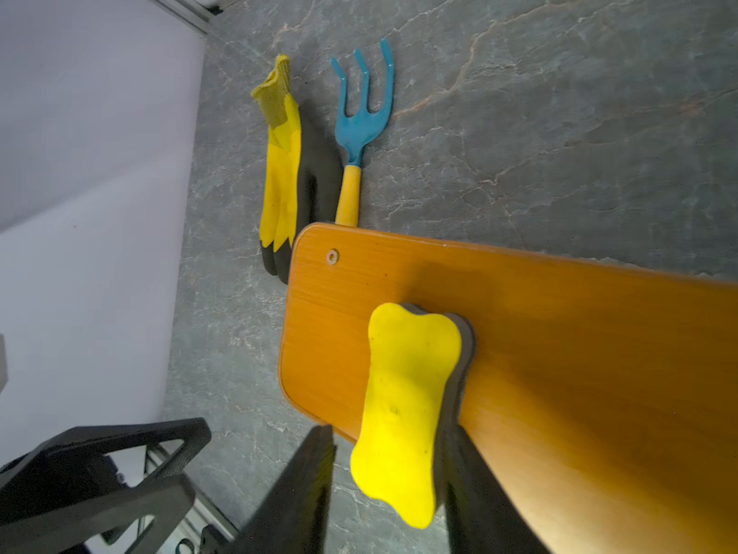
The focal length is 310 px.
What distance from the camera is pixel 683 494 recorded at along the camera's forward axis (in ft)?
0.280

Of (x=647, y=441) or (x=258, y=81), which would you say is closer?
(x=647, y=441)

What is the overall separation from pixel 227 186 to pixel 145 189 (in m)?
0.152

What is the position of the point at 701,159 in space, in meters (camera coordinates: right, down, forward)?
(0.210, -0.069, 0.182)

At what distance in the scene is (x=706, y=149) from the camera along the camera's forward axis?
7.14 inches

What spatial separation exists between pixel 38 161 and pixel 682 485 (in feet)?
2.163

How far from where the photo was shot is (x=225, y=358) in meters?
0.467

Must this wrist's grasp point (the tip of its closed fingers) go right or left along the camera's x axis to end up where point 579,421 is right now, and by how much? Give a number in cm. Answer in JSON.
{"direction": "right", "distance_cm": 6.4}

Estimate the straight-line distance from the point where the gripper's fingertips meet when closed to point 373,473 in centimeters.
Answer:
3.2

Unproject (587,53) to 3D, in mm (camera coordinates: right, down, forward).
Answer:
(163, -155, 219)

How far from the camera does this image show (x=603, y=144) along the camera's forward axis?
0.212m

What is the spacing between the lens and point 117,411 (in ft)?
1.779

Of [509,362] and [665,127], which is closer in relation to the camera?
[509,362]

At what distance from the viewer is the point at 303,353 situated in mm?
175

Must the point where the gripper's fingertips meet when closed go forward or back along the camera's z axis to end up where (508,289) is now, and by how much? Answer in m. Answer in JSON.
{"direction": "forward", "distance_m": 0.017}

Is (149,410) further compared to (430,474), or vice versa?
(149,410)

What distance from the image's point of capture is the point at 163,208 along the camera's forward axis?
54.0cm

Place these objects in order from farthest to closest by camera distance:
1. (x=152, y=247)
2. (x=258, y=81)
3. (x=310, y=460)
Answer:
1. (x=152, y=247)
2. (x=258, y=81)
3. (x=310, y=460)

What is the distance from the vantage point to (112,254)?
50.0 cm

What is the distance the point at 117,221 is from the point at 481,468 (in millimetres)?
605

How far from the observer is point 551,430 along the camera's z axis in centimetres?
10.5

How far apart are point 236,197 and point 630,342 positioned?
1.575ft

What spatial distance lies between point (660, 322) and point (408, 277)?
0.086 m

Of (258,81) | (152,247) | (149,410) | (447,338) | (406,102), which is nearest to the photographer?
(447,338)

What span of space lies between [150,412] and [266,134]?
0.499 m

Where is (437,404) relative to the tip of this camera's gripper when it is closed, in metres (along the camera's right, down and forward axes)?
(0.019, -0.008, 0.011)

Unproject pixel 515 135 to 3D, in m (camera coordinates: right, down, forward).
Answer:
(0.121, -0.108, 0.246)
